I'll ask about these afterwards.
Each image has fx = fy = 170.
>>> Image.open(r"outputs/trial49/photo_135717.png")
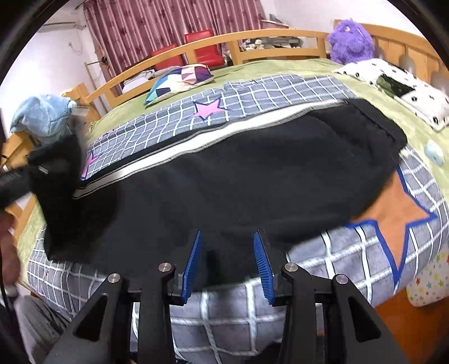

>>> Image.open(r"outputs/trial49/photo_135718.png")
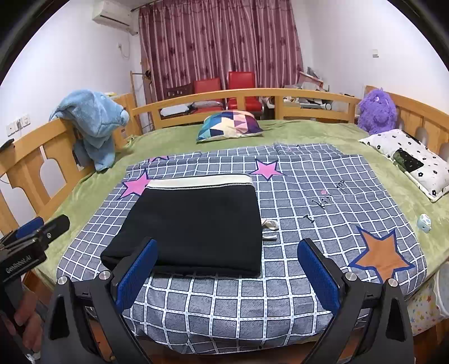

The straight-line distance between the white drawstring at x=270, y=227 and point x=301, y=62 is 107.0 inches.
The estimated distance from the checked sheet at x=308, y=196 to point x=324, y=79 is 89.1 inches.
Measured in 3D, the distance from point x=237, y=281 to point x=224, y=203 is 6.8 inches.
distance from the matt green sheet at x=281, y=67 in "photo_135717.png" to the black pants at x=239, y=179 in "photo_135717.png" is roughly 35.9 inches
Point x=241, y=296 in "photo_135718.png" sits 9.9 inches from the camera.
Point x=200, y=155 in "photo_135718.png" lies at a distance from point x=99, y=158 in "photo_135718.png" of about 23.3 inches.
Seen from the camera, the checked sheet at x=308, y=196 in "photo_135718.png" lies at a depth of 17.8 inches.
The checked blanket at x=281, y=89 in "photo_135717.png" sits 16.8 inches from the camera.
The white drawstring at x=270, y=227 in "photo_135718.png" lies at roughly 14.6 inches from the camera.
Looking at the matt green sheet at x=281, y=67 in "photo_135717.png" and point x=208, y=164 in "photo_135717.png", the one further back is the matt green sheet at x=281, y=67 in "photo_135717.png".
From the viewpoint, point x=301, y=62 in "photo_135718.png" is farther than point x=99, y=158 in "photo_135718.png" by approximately 44.3 inches.
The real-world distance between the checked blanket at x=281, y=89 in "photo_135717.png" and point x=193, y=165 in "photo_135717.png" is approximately 14.5 inches.
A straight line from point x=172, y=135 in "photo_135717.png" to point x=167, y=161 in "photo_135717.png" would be 5.1 inches long.
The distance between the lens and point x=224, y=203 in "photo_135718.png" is 15.2 inches.
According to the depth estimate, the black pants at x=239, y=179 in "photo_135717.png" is 8.6 inches from the camera.
